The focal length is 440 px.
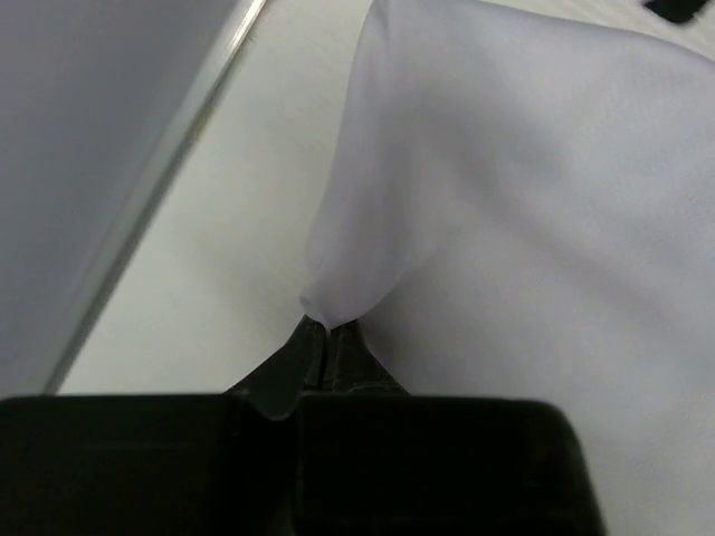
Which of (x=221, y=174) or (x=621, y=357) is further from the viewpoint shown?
(x=221, y=174)

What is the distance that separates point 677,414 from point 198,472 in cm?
15.4

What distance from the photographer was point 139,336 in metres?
0.19

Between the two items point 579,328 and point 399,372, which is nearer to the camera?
point 579,328

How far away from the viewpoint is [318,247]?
0.16m

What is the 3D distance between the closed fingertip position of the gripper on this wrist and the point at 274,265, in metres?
0.03

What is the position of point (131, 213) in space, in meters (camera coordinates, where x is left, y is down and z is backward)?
(0.089, -0.024, -0.179)

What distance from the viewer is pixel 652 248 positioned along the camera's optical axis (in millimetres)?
126

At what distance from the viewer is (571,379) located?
0.14 m

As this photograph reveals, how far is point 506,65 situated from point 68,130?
0.16m

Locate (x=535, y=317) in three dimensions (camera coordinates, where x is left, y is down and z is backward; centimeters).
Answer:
(-6.0, 1.5, -14.1)

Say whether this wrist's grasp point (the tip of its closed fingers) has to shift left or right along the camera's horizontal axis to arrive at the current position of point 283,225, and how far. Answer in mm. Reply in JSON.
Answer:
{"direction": "left", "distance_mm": 19}

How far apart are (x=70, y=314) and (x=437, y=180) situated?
170 mm

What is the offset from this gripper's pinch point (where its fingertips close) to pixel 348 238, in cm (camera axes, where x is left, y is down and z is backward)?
(-0.5, -2.8, -0.3)

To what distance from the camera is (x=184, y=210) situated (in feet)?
0.56

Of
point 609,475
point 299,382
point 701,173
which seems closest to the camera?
point 299,382

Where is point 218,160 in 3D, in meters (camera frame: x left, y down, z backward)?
(0.049, -0.042, -0.164)

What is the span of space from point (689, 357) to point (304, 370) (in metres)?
0.12

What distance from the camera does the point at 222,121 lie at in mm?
161

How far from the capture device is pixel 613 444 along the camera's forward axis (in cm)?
14.0

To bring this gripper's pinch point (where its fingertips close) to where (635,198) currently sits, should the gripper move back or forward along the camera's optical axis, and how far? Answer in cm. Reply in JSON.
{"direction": "back", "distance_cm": 2.4}

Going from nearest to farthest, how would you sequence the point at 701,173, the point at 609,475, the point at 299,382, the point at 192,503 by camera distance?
the point at 192,503
the point at 299,382
the point at 701,173
the point at 609,475

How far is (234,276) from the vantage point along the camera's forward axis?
171 mm

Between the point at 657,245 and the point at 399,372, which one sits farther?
the point at 399,372

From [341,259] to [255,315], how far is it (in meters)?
0.04

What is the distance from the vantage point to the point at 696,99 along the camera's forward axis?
0.388 ft
